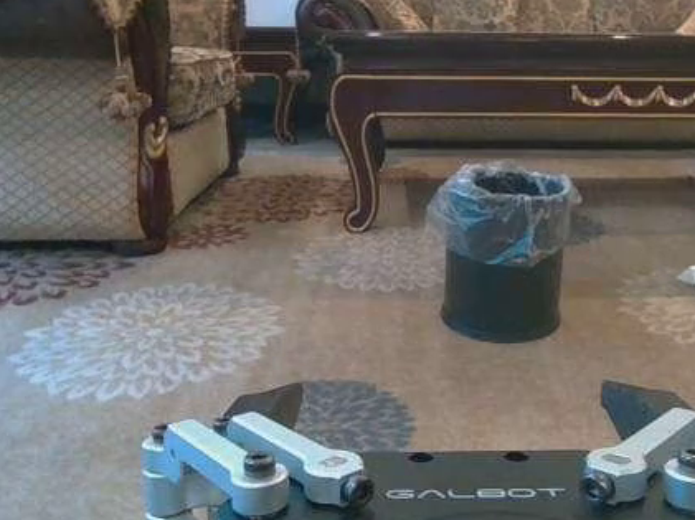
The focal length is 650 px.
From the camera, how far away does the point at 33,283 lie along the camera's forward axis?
1.47 m

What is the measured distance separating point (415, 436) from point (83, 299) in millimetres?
809

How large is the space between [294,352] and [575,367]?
1.547 ft

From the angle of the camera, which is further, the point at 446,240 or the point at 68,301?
the point at 68,301

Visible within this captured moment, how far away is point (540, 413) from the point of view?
0.92 meters

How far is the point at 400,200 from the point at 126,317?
1.01 m

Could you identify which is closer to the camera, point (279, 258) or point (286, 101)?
point (279, 258)

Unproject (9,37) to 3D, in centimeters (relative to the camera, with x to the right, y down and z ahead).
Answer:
(-64.9, -43.2, 132.0)

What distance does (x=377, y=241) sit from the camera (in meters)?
1.67

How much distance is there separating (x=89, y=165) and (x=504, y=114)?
0.99 metres

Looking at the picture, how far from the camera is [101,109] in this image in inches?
53.40

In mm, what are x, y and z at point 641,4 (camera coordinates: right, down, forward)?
(1457, -1274, 3059)

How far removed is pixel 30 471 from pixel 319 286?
67.4cm

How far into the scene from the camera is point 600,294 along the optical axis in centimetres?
131.4

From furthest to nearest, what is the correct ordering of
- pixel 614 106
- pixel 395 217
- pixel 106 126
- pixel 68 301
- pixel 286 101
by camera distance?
pixel 286 101
pixel 395 217
pixel 614 106
pixel 106 126
pixel 68 301

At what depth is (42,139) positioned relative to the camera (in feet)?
4.94

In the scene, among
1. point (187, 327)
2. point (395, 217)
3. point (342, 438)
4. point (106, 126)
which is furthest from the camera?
point (395, 217)

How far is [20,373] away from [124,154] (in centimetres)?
58.5

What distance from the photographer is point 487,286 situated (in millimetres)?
1111

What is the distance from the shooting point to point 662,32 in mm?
3075

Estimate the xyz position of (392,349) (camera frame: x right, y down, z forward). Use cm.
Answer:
(7.9, 15.4, 112.8)

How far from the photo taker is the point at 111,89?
55.88 inches
